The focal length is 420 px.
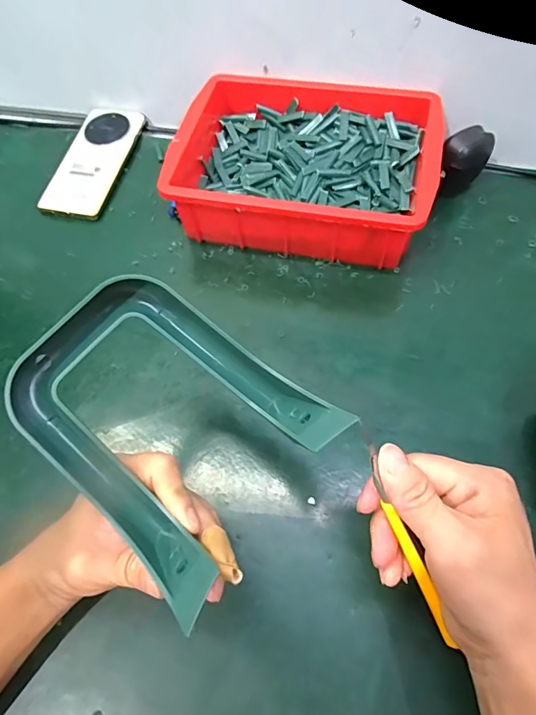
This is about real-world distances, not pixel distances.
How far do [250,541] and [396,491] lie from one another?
0.141 meters

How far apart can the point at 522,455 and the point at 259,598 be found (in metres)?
0.223

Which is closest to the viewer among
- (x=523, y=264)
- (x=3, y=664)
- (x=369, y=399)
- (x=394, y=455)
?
(x=394, y=455)

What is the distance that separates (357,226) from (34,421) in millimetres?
288

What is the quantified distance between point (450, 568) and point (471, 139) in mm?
394

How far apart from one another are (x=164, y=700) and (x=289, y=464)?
17.4 cm

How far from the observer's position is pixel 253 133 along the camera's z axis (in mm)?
475

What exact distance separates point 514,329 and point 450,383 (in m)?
0.081

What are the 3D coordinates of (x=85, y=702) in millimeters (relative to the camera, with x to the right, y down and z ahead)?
(-120, 227, 280)

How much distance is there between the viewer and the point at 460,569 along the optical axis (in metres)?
0.197

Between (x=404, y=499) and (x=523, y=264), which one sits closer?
(x=404, y=499)

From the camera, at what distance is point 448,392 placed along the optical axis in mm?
357

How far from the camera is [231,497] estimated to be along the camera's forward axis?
1.090ft

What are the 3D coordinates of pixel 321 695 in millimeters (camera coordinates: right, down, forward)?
(34, 214, 269)

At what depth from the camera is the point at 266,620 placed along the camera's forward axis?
0.287m

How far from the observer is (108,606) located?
30.3 centimetres

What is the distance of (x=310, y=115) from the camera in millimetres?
456

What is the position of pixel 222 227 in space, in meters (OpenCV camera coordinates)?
(-0.044, -0.126, 0.410)

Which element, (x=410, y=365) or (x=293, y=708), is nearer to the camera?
(x=293, y=708)

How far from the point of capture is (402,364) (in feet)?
1.229

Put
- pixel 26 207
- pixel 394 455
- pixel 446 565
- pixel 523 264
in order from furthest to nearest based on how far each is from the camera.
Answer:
pixel 26 207 → pixel 523 264 → pixel 394 455 → pixel 446 565

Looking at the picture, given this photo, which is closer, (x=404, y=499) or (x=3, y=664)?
(x=404, y=499)

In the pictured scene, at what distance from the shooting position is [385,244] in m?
0.388
